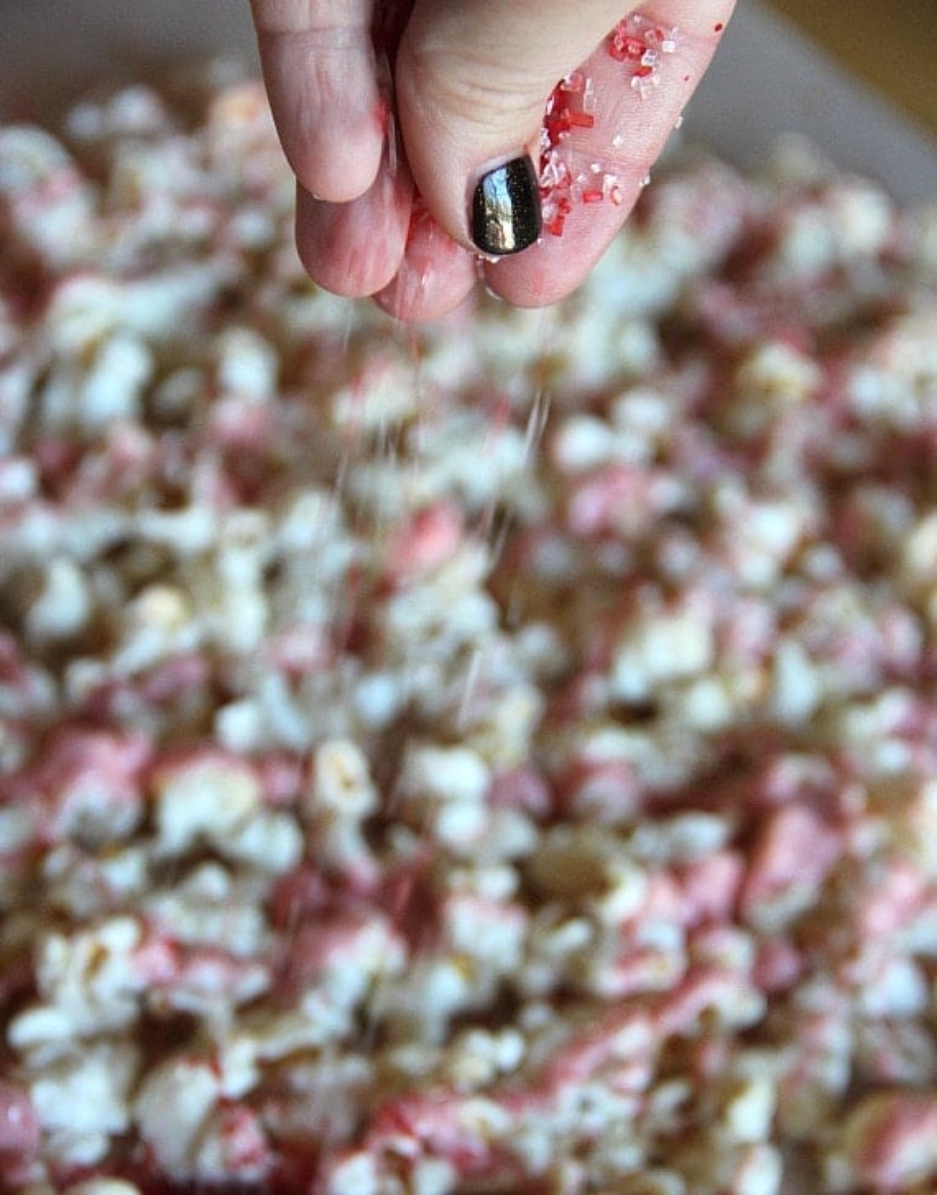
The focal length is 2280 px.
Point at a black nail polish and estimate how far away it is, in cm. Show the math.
Pixel: (507, 209)
Opposite edges: (495, 255), (518, 158)
Apparent size = sqrt((518 - 495)**2 + (255 - 158)**2) = 100 px
Real size ~ 1.5 cm
Depth = focal length * real size / apparent size = 2280 * 1.5 / 100 = 34.2 cm
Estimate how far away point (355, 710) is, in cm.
43.5
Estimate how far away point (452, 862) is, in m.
0.41
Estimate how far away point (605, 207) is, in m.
0.37
